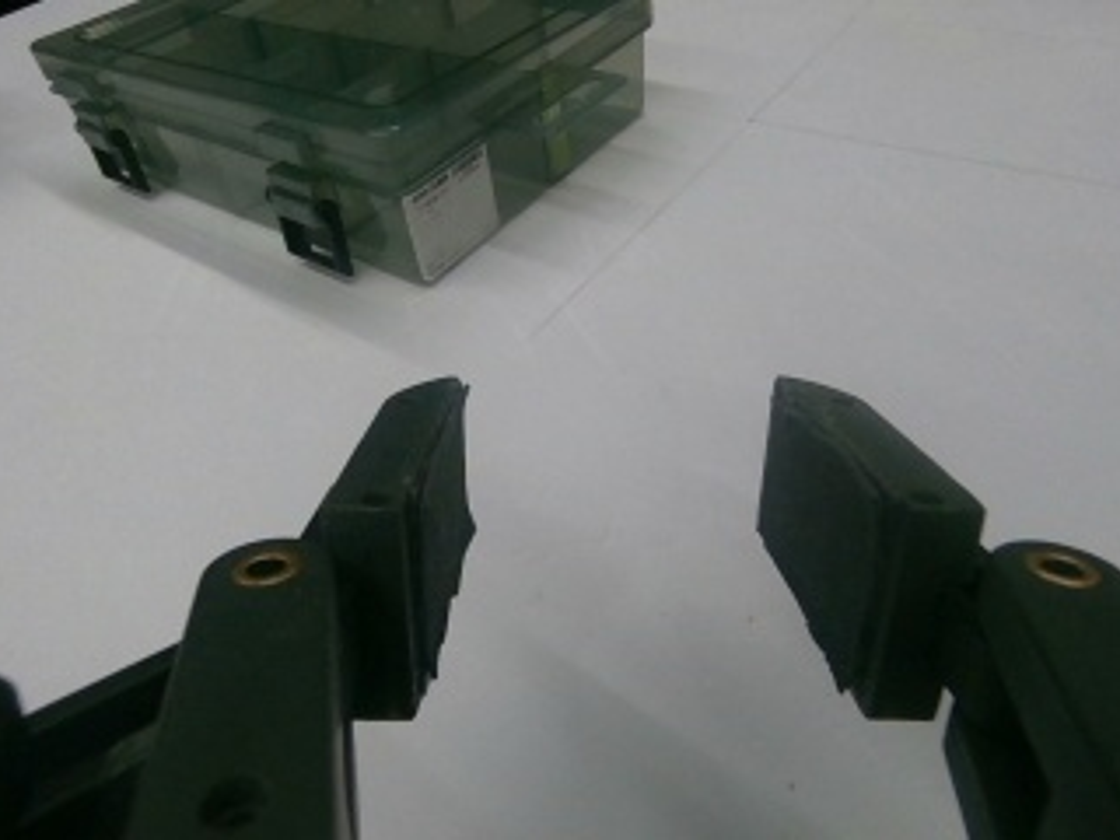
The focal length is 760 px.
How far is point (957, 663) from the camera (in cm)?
7.1
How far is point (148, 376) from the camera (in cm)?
21.9
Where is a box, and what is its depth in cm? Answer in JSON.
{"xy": [369, 120], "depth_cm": 20.1}
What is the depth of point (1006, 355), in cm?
18.6
